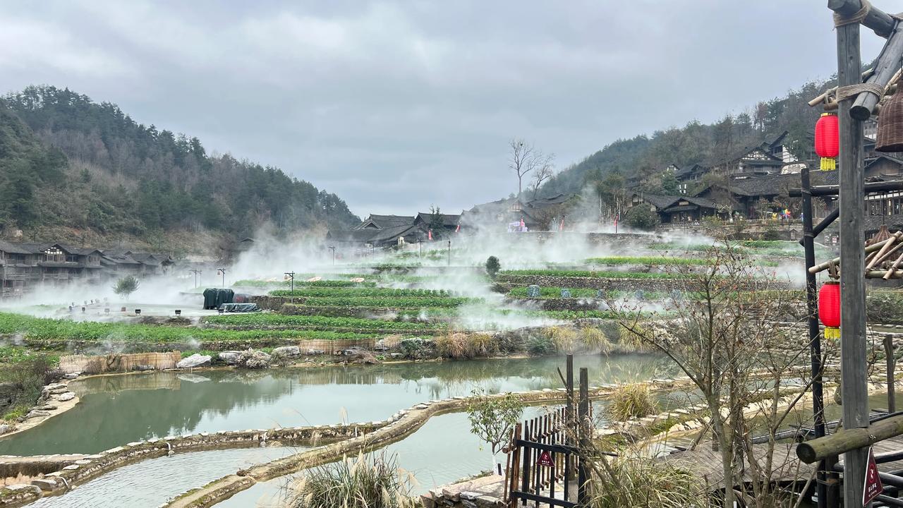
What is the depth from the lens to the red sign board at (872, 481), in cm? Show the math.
Opposite edges: (871, 448), (864, 507)
Actual size across the view: about 40.5 cm
Size in the image = sqrt((871 - 864)^2 + (507 - 448)^2) = 59 px
Focal length: about 580 px
Depth = focal length * actual size / size in the image = 580 * 40.5 / 59 = 398.1 cm
